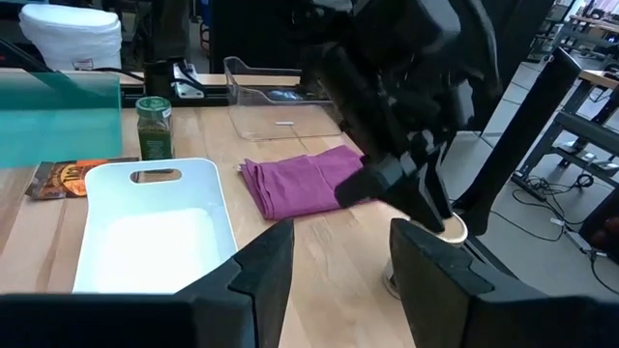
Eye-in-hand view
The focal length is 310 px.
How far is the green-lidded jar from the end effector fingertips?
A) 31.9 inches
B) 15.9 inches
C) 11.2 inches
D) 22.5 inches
B
